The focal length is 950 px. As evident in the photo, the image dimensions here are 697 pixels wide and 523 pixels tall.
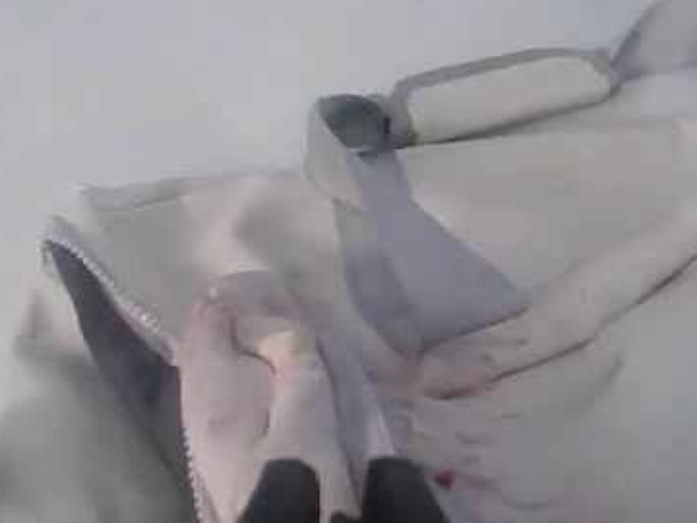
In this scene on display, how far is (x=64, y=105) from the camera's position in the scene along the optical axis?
1.593ft

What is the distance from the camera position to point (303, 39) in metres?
0.527

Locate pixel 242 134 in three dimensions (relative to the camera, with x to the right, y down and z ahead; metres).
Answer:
(-0.053, -0.064, 0.480)

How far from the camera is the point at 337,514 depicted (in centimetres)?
9.9

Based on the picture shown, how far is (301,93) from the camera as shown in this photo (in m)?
0.499

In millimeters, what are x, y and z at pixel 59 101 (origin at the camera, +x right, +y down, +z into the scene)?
(-149, -82, 487)

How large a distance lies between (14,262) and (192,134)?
110 mm

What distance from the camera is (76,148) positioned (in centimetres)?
46.8

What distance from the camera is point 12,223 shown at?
436 millimetres

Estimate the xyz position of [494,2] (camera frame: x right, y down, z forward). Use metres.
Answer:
(0.084, -0.149, 0.553)

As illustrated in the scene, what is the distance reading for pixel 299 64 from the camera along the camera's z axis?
0.514m

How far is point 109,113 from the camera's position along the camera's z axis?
48.4 centimetres

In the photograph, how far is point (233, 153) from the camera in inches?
18.55
